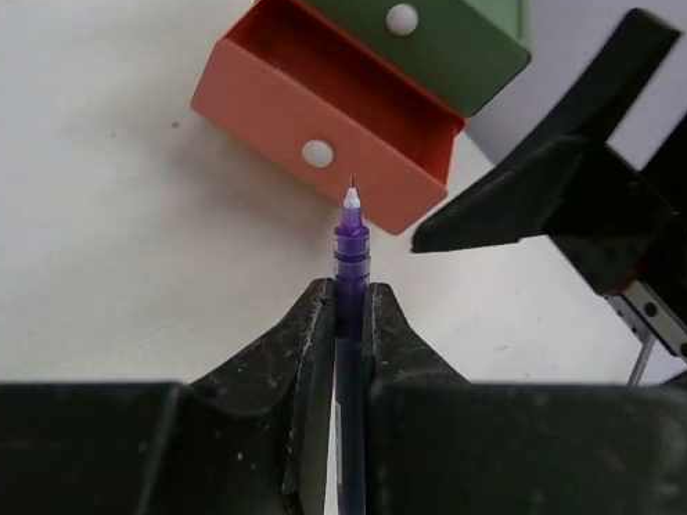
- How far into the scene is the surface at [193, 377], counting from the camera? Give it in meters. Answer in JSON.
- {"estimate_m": 0.367}
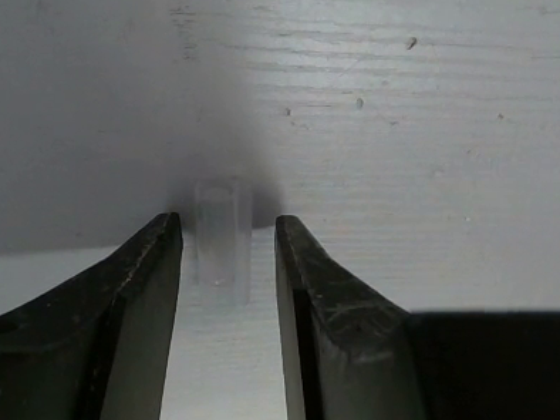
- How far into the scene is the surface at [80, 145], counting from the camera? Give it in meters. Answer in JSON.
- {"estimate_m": 0.131}
